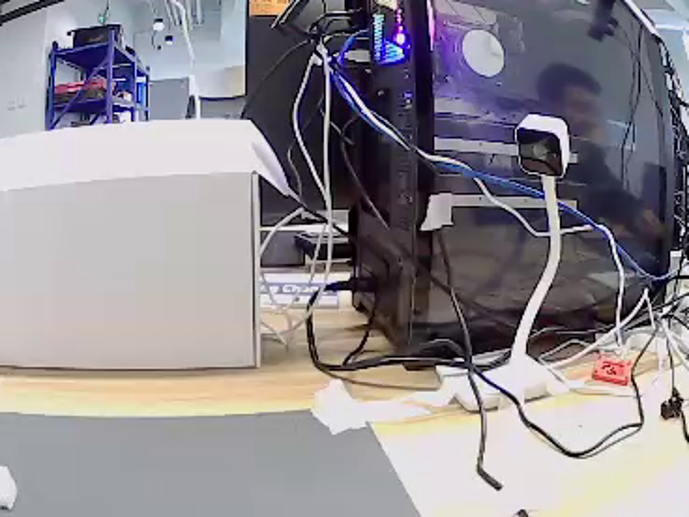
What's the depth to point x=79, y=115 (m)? 3.843m.
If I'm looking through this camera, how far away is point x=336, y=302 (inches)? 27.9in.
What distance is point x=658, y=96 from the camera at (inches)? 21.5in.
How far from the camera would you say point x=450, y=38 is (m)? 0.455m.
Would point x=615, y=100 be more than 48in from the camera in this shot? Nope.
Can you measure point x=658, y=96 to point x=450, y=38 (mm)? 377mm.
